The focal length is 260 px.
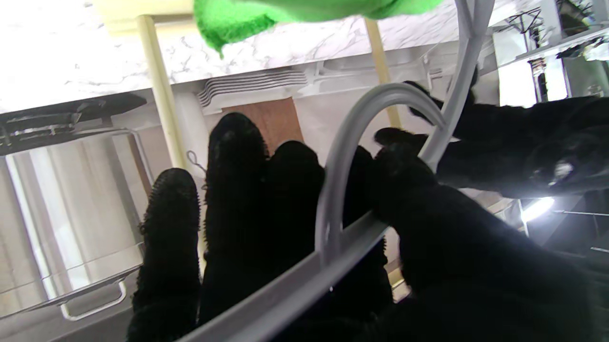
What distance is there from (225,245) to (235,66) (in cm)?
45.8

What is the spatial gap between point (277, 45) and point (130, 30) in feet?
0.79

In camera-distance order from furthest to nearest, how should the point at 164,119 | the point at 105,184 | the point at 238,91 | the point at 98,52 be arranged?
1. the point at 238,91
2. the point at 105,184
3. the point at 98,52
4. the point at 164,119

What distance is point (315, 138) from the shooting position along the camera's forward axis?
613 mm

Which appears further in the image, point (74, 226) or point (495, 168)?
point (74, 226)

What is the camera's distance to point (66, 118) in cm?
41.6

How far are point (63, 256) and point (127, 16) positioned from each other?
379mm

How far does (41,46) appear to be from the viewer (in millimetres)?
250

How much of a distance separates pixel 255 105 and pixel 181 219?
479 millimetres

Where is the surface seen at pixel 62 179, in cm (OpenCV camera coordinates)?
(-37.3, 0.8, 40.8)

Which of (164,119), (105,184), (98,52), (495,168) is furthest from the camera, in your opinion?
(105,184)

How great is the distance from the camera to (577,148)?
154 millimetres

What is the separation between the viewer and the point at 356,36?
49.9 centimetres

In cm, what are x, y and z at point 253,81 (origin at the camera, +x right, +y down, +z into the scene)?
(-9.0, -19.1, 53.3)

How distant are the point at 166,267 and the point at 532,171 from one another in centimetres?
21.4

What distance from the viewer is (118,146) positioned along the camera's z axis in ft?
1.45

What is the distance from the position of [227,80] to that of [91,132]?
9.82 inches

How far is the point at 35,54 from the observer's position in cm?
25.8

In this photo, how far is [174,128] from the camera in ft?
0.79

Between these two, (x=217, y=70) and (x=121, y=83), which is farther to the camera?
(x=217, y=70)

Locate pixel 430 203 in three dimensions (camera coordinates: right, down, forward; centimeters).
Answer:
(3.4, 0.7, 6.6)

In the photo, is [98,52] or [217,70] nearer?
[98,52]

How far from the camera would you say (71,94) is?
368 millimetres
